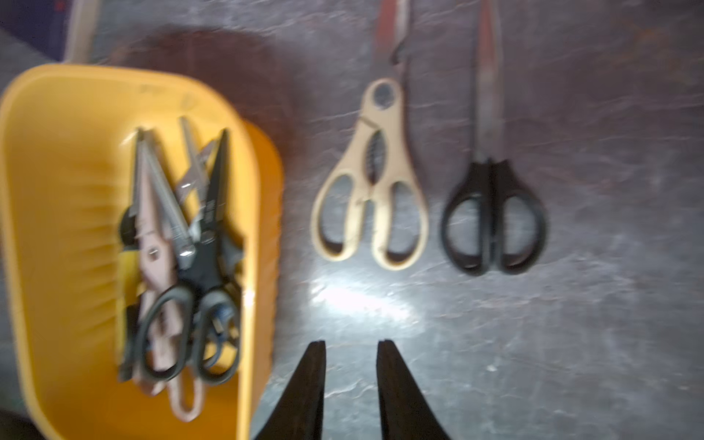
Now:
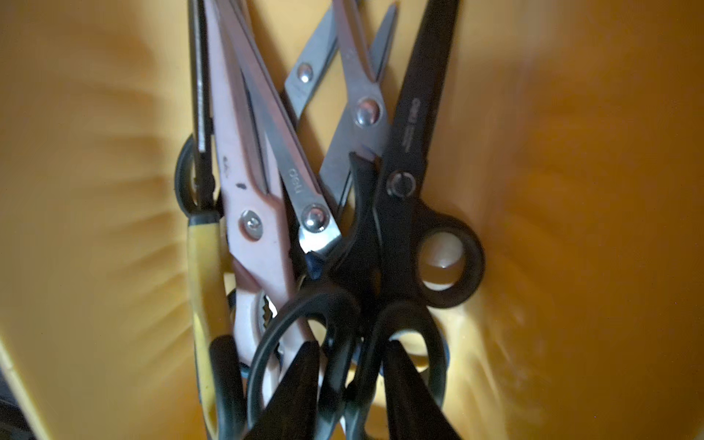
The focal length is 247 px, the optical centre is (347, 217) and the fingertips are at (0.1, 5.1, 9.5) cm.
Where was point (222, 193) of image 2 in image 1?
[139, 237]
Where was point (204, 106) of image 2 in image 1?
[133, 196]
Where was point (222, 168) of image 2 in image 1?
[141, 224]
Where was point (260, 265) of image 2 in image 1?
[156, 274]
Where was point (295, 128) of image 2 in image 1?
[180, 206]
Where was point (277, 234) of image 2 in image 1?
[165, 258]
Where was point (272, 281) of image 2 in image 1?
[159, 282]
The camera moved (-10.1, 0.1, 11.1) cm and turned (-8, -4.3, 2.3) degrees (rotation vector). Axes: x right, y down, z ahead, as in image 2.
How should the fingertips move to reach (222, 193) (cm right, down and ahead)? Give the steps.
Match in image 1: (139, 237)
Lens distortion: small
Corrected for the turn = (139, 237) rotated by (8, 4.3, -2.3) degrees = (170, 210)
Disparity in x = 170 - 222 = -52 px
Pixels from centre = 170 - 347 = -177 px
Depth = (focal length · move right - pixels from centre · move ahead) / disparity = (247 · (-10.1) - (-177) · 11.1) / (-52) = (-2494.7 - (-1964.7)) / (-52) = -530 / (-52) = 10.2 cm
Right of the camera = (x - centre x) · depth / focal length = (222 - 347) · 10.2 / 247 = -5.2 cm
Down from the camera = (y - centre y) · depth / focal length = (193 - 217) · 10.2 / 247 = -1.0 cm
Offset = (right, down, depth) - fingertips = (-5.2, -1.0, 10.2) - (0.1, 5.1, 9.5) = (-5.3, -6.1, 0.7) cm
Between the fingers? no
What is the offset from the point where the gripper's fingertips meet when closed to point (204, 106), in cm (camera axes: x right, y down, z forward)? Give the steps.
Match in image 1: (133, 196)
Lens distortion: small
Corrected for the turn = (133, 196) rotated by (8, 4.3, -2.3) degrees = (159, 171)
Disparity in y = 171 - 106 = 65 px
Pixels from centre = 171 - 217 = -46 px
Depth = (focal length · move down - pixels from centre · move ahead) / disparity = (247 · 0.1 - (-46) · 11.1) / 65 = (24.7 - (-510.6)) / 65 = 535.3 / 65 = 8.2 cm
Right of the camera ≈ -4.8 cm
Down from the camera ≈ -3.4 cm
Offset = (right, down, depth) - fingertips = (-4.8, -3.4, 8.2) - (0.1, 5.1, 9.5) = (-4.9, -8.5, -1.3) cm
Between the fingers? no
